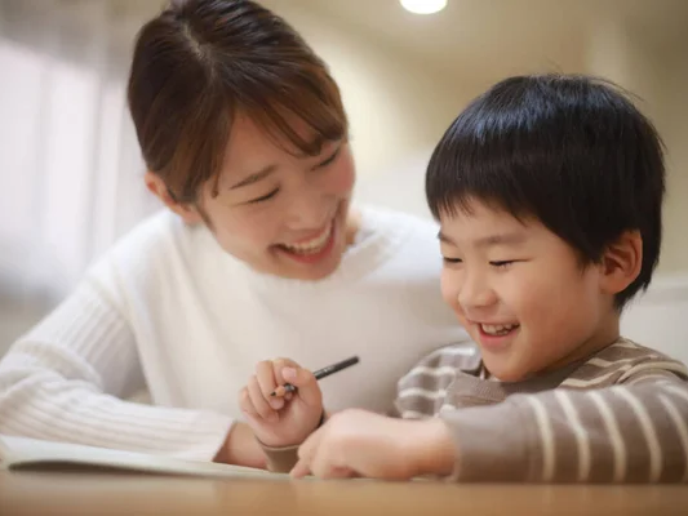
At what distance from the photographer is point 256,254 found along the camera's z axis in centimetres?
96

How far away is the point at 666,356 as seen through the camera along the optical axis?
0.64 metres

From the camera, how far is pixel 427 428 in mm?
494

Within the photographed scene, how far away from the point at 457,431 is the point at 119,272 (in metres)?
0.74

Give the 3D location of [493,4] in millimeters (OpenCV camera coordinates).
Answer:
(306, -518, 1358)

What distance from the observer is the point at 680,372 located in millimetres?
604

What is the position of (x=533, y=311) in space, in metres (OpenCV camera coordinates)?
(0.19, 0.05, 0.66)

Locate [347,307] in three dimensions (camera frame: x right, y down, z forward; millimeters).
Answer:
(6, 77, 1023)

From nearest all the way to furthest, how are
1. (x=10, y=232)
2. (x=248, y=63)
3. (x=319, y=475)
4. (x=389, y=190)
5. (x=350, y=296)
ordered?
(x=319, y=475) < (x=248, y=63) < (x=350, y=296) < (x=10, y=232) < (x=389, y=190)

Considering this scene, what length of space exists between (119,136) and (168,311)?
62cm

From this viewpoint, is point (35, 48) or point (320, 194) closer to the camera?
point (320, 194)

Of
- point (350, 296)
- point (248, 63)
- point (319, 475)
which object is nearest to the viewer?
point (319, 475)

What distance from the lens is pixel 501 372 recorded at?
0.70 m

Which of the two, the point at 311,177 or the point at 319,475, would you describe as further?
the point at 311,177

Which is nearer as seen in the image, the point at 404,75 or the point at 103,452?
the point at 103,452

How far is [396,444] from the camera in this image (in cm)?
49

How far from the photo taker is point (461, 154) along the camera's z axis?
721mm

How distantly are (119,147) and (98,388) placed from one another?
28.0 inches

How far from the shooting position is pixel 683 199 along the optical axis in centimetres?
223

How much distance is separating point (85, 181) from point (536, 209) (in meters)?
1.12

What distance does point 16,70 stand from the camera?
136 centimetres

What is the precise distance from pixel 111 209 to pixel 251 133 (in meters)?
0.78

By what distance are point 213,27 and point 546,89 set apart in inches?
17.1
